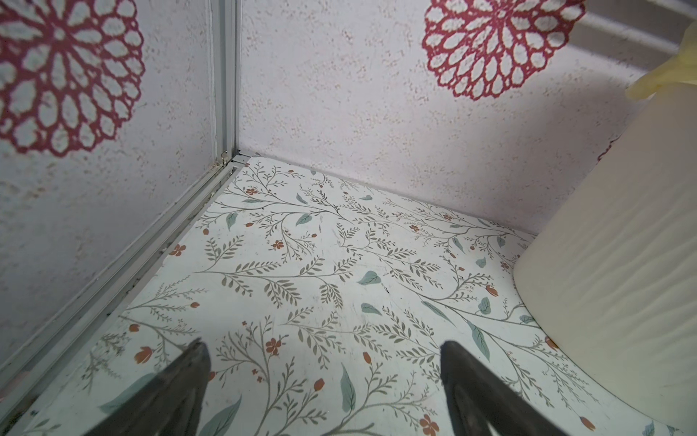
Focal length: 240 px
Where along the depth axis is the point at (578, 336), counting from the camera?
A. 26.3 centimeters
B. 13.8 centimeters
A
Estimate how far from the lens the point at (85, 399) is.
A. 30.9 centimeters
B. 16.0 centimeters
B
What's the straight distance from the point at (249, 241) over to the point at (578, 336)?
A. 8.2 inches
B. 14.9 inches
B
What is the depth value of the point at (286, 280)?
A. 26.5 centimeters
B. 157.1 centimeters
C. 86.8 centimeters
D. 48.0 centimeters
A
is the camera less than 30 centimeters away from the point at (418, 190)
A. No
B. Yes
A
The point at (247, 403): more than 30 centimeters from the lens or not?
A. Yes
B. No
B
